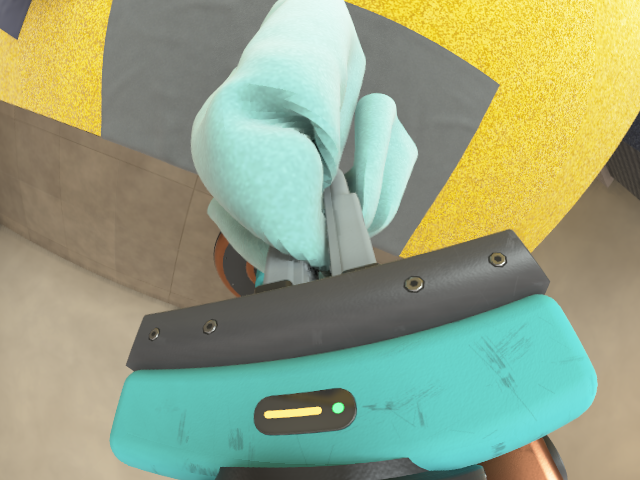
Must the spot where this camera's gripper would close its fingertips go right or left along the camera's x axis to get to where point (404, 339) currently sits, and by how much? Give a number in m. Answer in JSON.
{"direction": "right", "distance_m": 0.017}

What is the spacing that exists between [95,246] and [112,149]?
0.787 meters

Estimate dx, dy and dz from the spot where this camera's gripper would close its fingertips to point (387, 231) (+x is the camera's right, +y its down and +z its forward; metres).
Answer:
(0.145, 0.009, 0.449)

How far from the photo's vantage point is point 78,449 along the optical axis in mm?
853

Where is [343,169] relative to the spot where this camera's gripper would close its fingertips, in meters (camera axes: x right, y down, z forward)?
(0.044, -0.101, 0.354)

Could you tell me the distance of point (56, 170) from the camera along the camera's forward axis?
3.749 feet

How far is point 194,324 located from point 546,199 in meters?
0.785

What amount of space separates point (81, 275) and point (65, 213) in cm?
52.2

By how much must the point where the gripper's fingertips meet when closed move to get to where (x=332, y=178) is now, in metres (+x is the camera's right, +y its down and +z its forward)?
(0.006, 0.002, -0.035)

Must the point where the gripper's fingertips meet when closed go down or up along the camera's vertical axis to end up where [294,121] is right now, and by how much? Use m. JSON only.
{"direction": "up", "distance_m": 0.021}

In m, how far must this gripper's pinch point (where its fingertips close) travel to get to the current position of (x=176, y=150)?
0.424

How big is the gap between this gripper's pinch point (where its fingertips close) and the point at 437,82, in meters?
0.398

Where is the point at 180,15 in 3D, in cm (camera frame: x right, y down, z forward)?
(-21.6, -34.8, 30.9)

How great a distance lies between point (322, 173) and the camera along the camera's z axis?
0.342 ft

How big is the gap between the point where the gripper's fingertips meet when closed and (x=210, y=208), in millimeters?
153

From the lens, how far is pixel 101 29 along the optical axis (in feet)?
0.954

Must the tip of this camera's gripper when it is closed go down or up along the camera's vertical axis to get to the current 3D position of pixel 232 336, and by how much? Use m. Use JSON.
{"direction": "down", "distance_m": 0.049}

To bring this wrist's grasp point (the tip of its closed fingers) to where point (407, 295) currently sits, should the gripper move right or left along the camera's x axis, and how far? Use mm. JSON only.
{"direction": "right", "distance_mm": 20}

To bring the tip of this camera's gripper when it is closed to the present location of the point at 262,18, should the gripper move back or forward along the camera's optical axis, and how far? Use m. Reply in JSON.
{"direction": "forward", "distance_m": 0.180}

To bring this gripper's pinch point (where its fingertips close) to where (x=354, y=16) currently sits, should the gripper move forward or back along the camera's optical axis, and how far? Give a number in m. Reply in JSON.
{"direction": "forward", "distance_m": 0.184}
